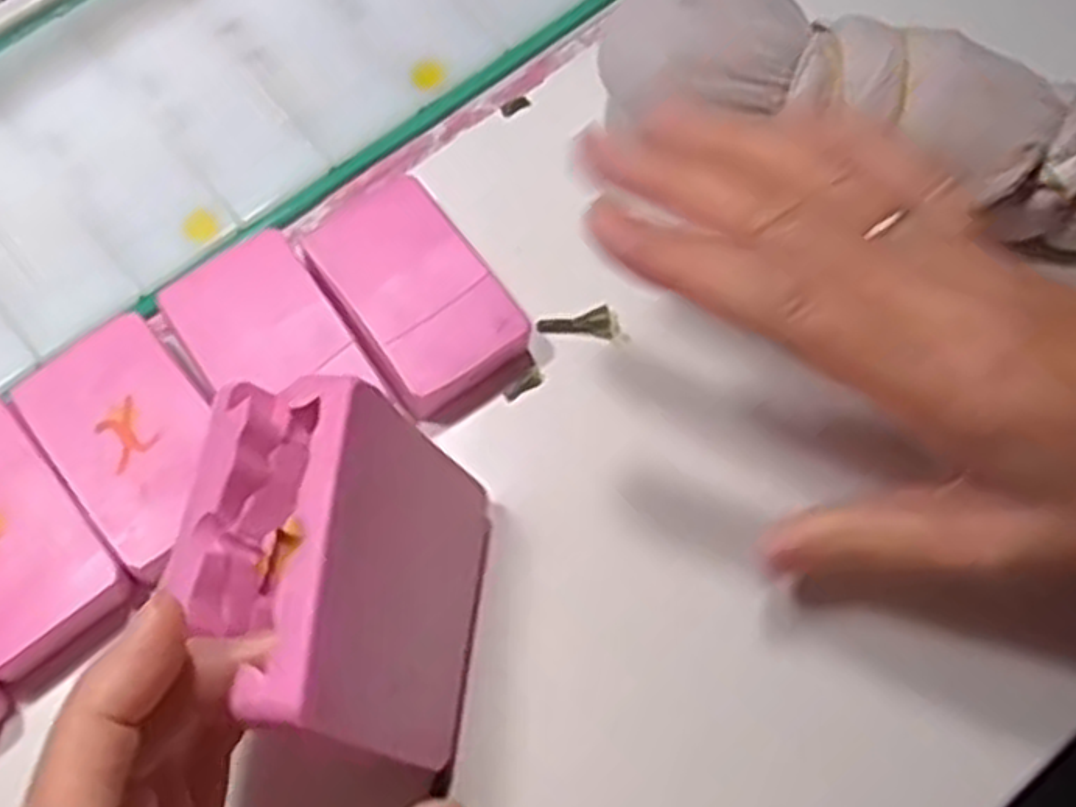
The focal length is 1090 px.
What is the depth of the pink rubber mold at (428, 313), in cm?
33.9
